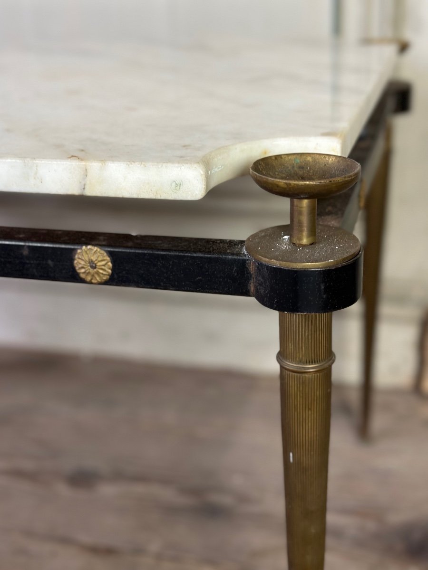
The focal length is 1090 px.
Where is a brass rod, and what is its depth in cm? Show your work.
Pixel: (373, 277)
Edges: (362, 437), (387, 127)
Span in the image = √((387 - 362)² + (437 - 127)²) = 311 px
True span ≈ 30.0 cm
Depth = focal length × true span / span in the image = 1090 × 30.0 / 311 = 105.1 cm
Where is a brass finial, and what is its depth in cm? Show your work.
Pixel: (305, 185)
Edges: (263, 189), (358, 176)
Span in the image = √((358 - 263)² + (189 - 176)²) = 96 px
True span ≈ 4.7 cm
Depth = focal length × true span / span in the image = 1090 × 4.7 / 96 = 53.4 cm
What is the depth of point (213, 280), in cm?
55.8
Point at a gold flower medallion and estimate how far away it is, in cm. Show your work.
Pixel: (93, 264)
Edges: (79, 249), (107, 280)
Span in the image = √((107 - 79)² + (280 - 249)²) = 42 px
True span ≈ 2.2 cm
Depth = focal length × true span / span in the image = 1090 × 2.2 / 42 = 57.1 cm
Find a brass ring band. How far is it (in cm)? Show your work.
Pixel: (305, 366)
Edges: (279, 365), (332, 364)
Span in the image = √((332 - 279)² + (365 - 364)²) = 53 px
True span ≈ 2.7 cm
Depth = focal length × true span / span in the image = 1090 × 2.7 / 53 = 55.5 cm
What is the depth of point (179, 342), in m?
1.345
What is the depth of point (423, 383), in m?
1.244
